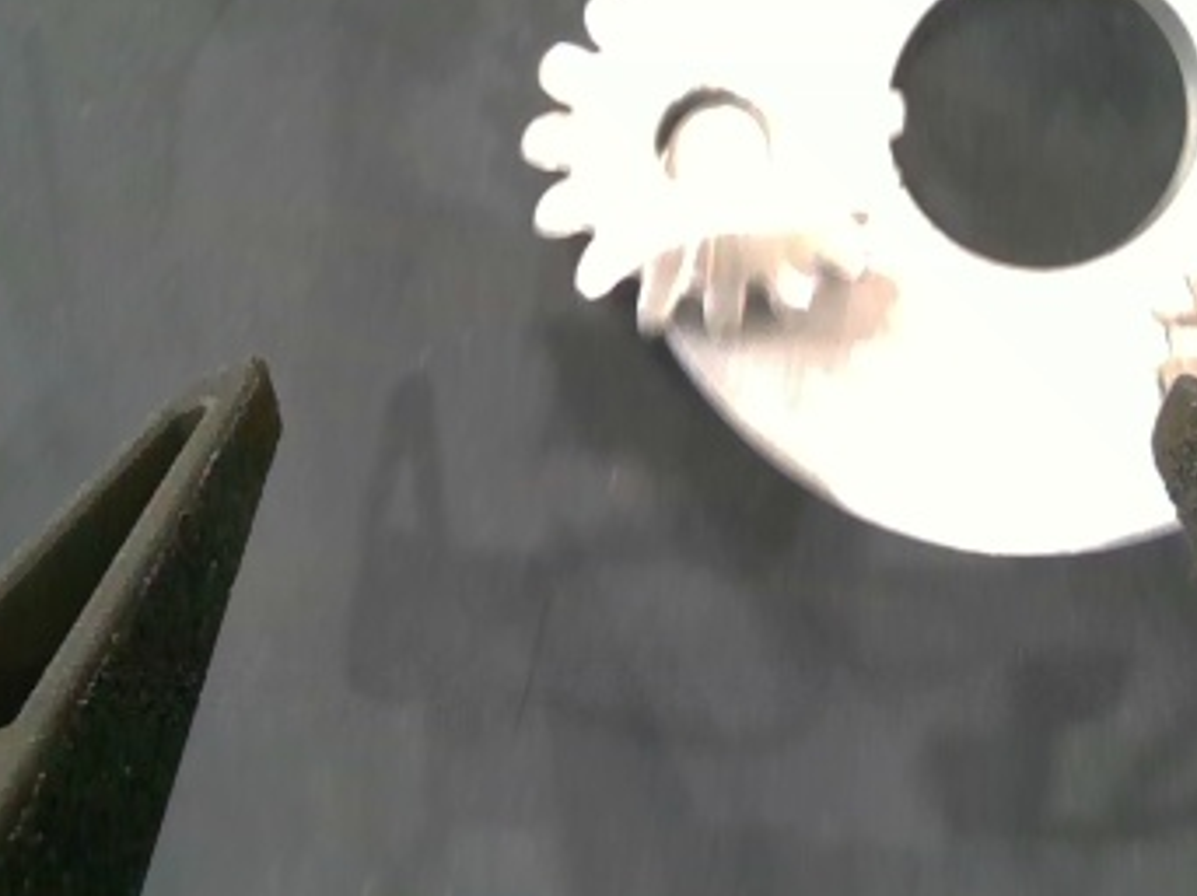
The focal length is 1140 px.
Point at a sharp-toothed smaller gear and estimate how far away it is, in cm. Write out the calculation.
Location: (705, 155)
Edges: (533, 125), (861, 246)
Size in the image = sqrt((861 - 533)**2 + (246 - 125)**2) = 350 px
Physical size ~ 5.0 cm
Distance from the camera = focal length * physical size / size in the image = 1140 * 5.0 / 350 = 16.3 cm
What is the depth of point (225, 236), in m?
0.194
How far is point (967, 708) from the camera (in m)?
0.200
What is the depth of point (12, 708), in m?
0.084
